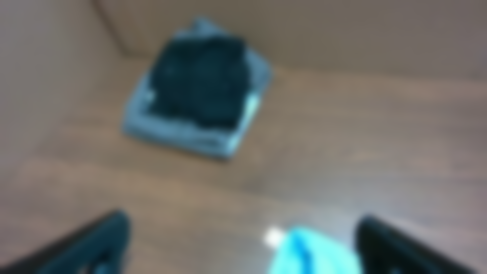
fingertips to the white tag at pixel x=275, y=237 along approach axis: 199 mm
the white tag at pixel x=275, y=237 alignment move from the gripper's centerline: 48 mm to the right, 229 mm down
